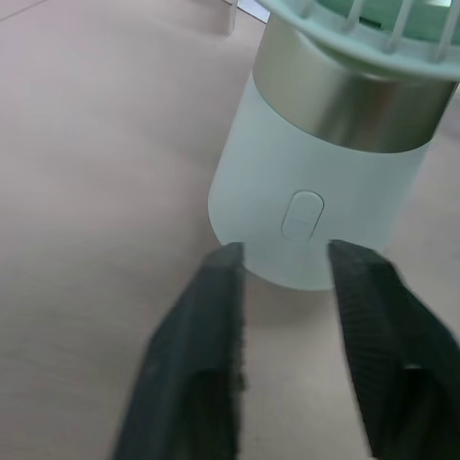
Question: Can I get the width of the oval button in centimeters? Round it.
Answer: 1 cm

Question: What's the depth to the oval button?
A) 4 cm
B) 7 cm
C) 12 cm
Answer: C

